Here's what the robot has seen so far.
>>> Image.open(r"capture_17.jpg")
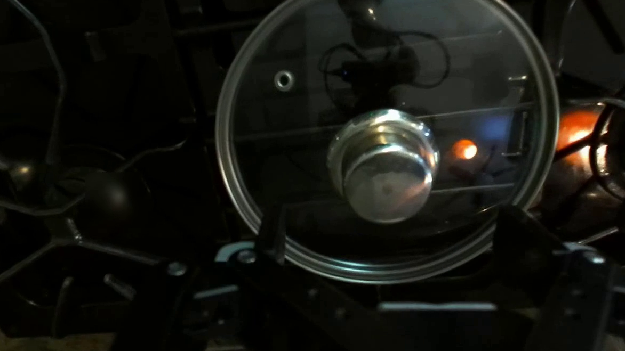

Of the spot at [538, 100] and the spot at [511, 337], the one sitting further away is the spot at [538, 100].
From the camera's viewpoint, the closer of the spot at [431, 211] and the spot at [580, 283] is the spot at [580, 283].
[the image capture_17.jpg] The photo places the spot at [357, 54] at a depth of 0.225 m.
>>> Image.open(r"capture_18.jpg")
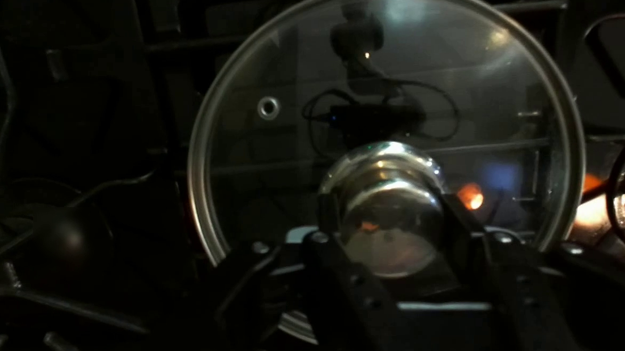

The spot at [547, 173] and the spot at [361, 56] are 0.111 m apart.
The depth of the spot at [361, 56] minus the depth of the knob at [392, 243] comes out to 0.029 m.
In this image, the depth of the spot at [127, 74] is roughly 0.224 m.
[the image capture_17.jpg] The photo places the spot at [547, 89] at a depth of 0.212 m.
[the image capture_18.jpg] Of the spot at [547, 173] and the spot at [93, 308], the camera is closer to the spot at [547, 173].
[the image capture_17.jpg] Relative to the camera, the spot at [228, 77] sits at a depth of 0.226 m.
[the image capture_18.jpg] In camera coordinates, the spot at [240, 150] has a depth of 0.206 m.
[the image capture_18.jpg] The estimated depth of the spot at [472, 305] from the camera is 0.098 m.
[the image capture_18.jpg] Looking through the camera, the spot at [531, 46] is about 0.177 m away.
